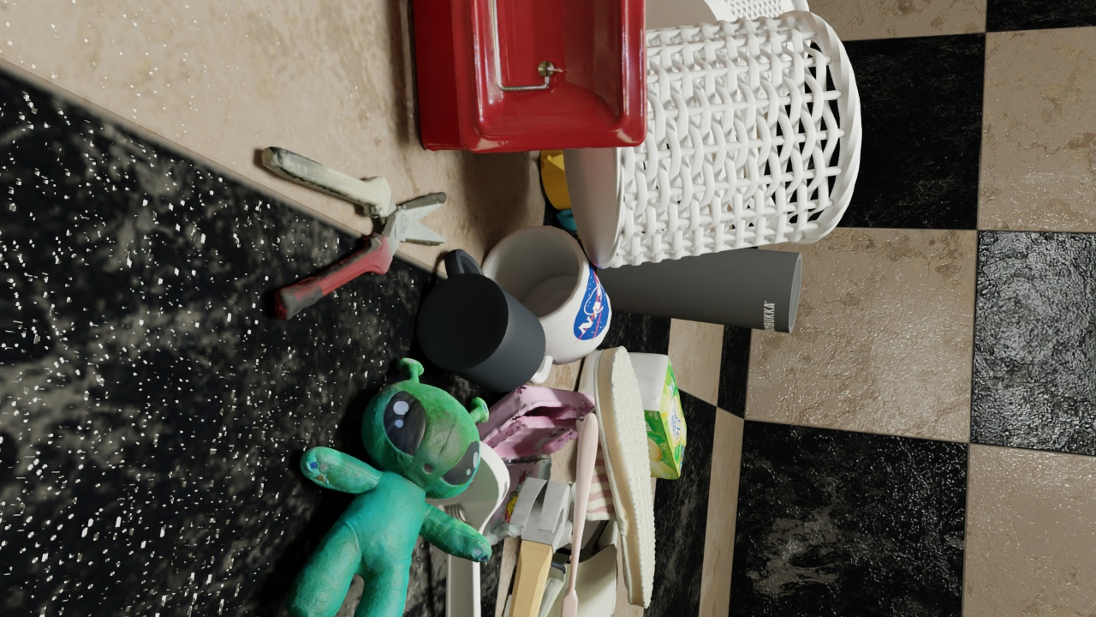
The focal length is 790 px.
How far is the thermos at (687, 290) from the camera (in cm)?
84.0
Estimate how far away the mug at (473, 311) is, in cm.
58.5
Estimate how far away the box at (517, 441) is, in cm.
70.9
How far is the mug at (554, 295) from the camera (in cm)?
66.6
